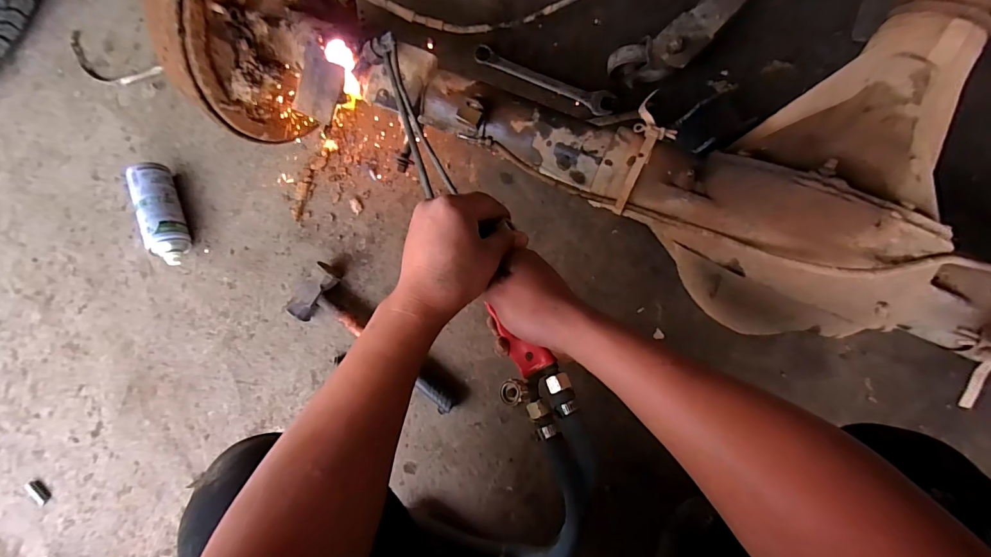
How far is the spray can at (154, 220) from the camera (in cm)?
76.6
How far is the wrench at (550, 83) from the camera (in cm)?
71.1
